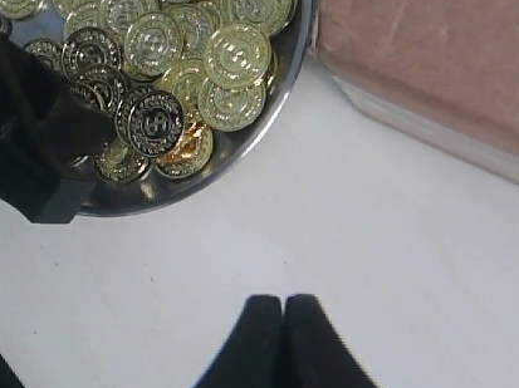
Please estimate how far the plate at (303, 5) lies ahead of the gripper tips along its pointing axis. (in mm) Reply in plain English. Measured along the approach axis, the fingertips are short of the plate at (303, 5) by 171 mm.
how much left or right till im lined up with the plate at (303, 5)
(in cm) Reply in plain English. The left/right displacement of the plate at (303, 5) relative to the tool tip is 1.2 cm right.
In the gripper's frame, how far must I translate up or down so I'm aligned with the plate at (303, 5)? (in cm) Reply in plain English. The gripper's vertical error to the plate at (303, 5), expressed in its own frame, is 4.6 cm up.
